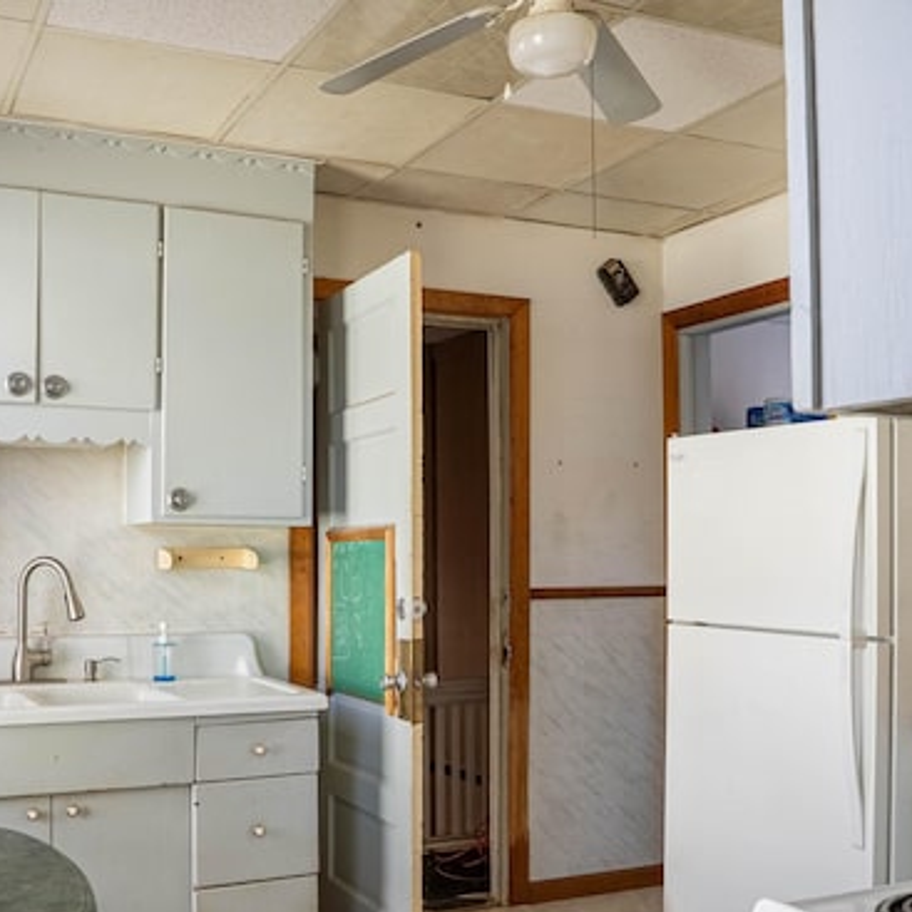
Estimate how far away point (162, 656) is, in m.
3.553
